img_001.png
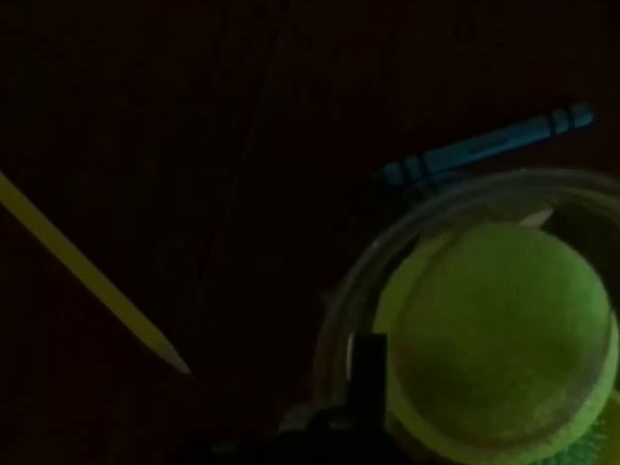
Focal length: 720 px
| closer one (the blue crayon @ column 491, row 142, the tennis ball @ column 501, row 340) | The tennis ball. |
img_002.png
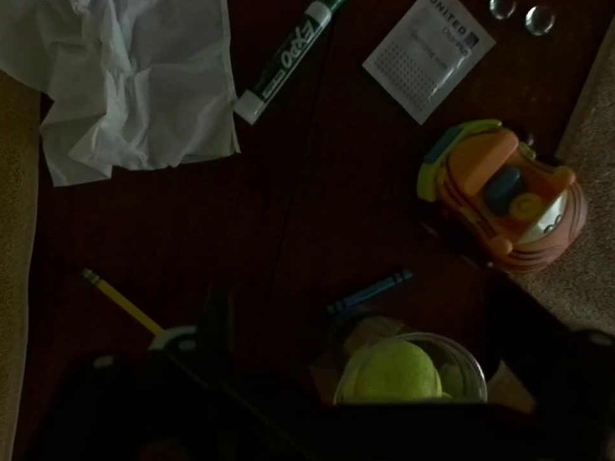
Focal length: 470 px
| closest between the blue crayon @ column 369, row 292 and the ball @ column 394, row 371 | The ball. |
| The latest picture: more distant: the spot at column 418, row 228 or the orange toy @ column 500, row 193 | The spot at column 418, row 228. |
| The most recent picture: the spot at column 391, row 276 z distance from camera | 383 mm. |
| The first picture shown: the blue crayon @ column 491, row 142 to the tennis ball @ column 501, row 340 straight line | 95 mm. |
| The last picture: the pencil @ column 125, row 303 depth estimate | 353 mm. |
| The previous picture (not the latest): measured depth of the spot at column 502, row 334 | 170 mm. |
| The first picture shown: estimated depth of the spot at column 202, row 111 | 251 mm. |
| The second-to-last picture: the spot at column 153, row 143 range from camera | 255 mm. |
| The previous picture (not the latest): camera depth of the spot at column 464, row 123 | 248 mm. |
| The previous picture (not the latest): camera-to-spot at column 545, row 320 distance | 168 mm. |
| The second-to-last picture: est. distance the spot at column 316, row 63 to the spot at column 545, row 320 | 122 mm. |
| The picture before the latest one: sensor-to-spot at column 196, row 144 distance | 254 mm. |
